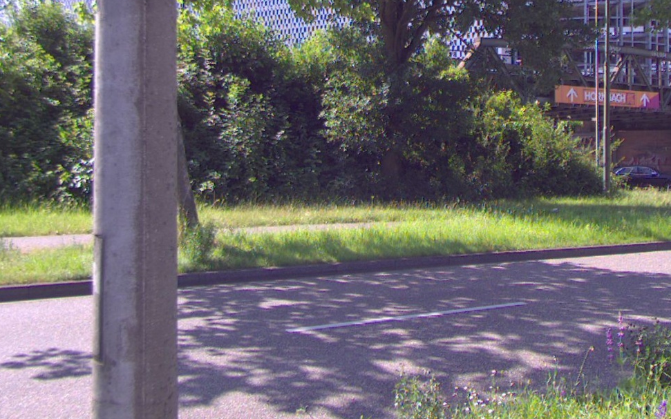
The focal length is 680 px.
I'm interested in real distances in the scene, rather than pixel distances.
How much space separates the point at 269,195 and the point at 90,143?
2079 centimetres

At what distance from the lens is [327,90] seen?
75.4ft

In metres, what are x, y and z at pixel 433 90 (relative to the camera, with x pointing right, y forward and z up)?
(3.54, 24.07, 4.12)

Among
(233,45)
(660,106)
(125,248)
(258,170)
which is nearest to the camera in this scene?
(125,248)

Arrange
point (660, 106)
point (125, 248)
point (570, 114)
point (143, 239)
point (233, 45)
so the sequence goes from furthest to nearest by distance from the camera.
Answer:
point (570, 114) → point (660, 106) → point (233, 45) → point (143, 239) → point (125, 248)

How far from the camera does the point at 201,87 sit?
25.4m

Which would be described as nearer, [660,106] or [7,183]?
[7,183]

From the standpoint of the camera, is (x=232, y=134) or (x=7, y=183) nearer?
(x=7, y=183)

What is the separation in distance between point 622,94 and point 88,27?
44.4m

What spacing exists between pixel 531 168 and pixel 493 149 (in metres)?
1.71

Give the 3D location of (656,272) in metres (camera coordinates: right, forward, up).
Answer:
(4.57, 9.51, -0.87)

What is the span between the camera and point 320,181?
24.6 m

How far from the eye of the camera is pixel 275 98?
26403mm

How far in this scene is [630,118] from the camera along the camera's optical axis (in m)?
53.7

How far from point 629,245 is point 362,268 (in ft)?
19.3

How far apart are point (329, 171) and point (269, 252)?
48.7 ft

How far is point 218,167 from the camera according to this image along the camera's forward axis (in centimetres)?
2252

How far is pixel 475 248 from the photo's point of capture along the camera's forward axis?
36.8ft

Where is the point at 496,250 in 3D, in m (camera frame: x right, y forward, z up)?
(2.72, 11.39, -0.65)

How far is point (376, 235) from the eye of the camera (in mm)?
12180

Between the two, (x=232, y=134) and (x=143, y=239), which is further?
(x=232, y=134)

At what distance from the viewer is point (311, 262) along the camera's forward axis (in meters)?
10.0

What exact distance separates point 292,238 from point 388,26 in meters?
14.5
